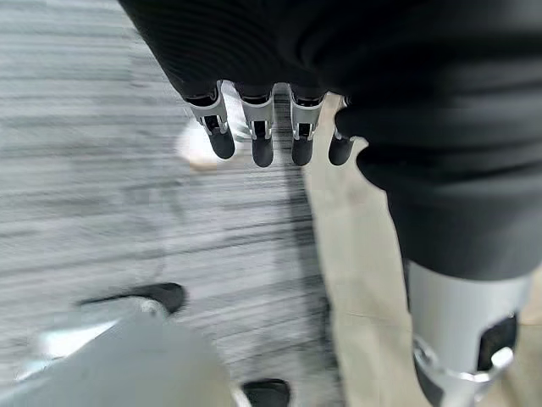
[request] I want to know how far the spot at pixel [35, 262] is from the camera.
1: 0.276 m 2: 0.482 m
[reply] 2: 0.482 m
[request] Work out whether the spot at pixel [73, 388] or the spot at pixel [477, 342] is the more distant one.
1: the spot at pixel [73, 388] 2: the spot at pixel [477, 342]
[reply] 1: the spot at pixel [73, 388]
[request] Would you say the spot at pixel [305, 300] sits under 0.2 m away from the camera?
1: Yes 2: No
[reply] 2: No
